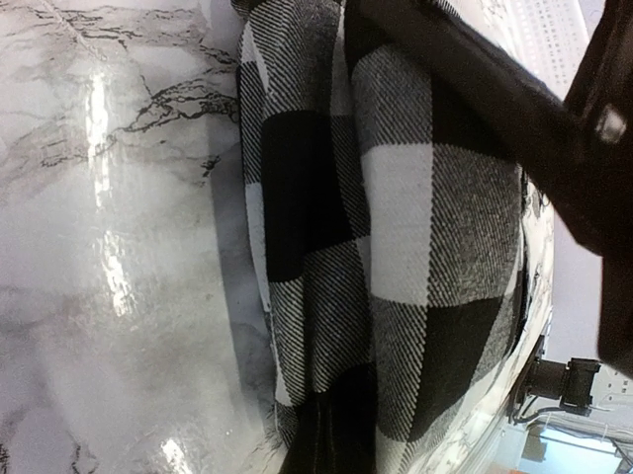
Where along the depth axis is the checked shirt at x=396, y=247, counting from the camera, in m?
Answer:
0.06 meters
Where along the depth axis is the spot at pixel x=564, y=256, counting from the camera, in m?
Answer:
0.54 meters
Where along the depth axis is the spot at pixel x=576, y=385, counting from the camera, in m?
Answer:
0.36 meters
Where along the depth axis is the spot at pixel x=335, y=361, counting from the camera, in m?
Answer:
0.08 meters
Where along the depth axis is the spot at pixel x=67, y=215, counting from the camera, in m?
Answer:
0.07 meters
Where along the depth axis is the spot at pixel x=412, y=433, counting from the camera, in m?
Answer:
0.07 meters
